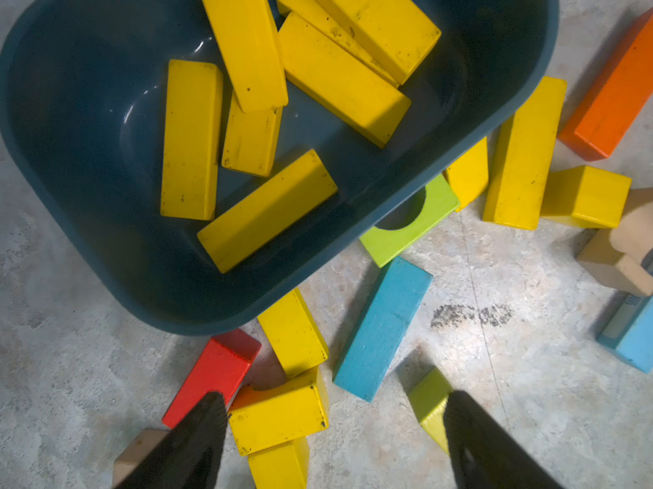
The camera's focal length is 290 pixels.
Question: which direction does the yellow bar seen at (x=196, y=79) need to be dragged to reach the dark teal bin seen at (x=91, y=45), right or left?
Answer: left

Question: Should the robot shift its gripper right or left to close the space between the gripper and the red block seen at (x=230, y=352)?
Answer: left

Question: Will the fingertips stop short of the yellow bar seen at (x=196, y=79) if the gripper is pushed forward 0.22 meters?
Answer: No.

